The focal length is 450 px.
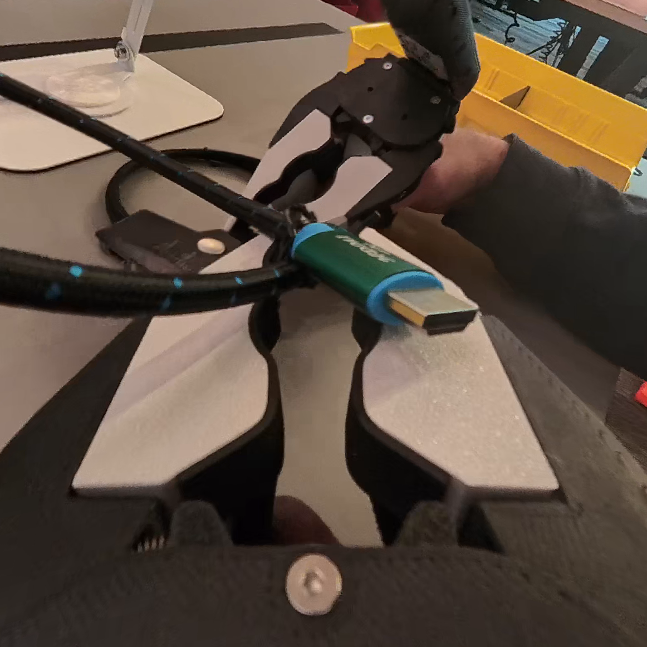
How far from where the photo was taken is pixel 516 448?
70 mm

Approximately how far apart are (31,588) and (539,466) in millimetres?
67

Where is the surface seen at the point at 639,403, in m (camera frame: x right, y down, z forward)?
(0.937, 0.218, 1.385)

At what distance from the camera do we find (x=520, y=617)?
0.051m

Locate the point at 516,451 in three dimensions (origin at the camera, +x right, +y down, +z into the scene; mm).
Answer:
(29, 18, 70)

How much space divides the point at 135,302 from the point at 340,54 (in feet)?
2.373

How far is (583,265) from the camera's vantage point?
1.057 ft

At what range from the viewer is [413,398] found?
7.7 centimetres

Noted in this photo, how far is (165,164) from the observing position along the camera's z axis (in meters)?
0.142

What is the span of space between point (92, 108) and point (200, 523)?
16.76 inches

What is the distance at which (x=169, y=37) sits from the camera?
533mm

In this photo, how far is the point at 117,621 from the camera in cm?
5.0

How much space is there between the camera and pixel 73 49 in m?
0.447

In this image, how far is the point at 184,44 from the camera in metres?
0.529

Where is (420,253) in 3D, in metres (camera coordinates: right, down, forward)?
(0.081, -0.064, 0.372)
